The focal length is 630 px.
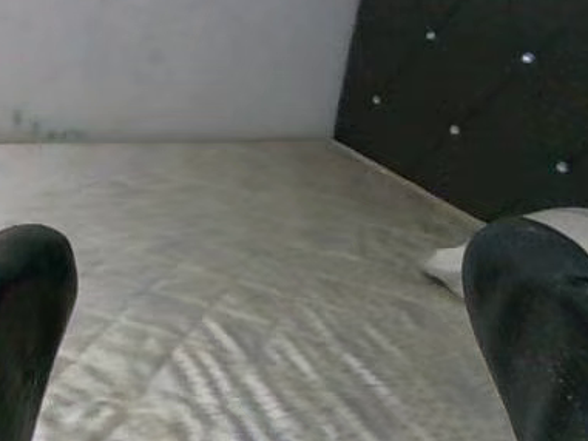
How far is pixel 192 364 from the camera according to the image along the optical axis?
73.2 centimetres

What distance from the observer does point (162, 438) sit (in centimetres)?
61.6

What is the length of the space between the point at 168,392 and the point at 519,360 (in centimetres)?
63.7

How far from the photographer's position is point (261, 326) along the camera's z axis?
836mm

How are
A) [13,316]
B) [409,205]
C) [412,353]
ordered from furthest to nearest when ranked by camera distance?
[409,205]
[412,353]
[13,316]

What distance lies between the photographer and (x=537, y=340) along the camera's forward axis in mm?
83

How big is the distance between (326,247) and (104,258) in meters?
0.38

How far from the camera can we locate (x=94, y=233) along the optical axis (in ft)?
3.21

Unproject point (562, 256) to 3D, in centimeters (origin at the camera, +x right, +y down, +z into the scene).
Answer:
(3.5, 0.5, 8.6)

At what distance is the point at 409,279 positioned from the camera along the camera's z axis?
1040 millimetres

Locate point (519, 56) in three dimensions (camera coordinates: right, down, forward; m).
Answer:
(0.426, -0.314, 1.244)

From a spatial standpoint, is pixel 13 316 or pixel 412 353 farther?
pixel 412 353

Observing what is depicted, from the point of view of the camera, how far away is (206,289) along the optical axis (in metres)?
0.89

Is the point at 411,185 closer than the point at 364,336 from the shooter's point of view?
No

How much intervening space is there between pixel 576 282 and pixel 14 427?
0.07 meters

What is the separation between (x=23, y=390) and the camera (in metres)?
0.08

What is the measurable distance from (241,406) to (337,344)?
0.19 meters

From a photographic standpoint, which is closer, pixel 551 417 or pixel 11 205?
pixel 551 417

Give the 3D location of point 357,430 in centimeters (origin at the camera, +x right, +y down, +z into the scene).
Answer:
(6.7, 22.7, 68.6)

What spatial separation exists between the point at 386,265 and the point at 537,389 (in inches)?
39.25

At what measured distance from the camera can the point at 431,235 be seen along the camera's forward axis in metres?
1.24

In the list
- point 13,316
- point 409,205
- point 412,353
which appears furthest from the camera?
point 409,205

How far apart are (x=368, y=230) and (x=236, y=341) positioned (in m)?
0.48
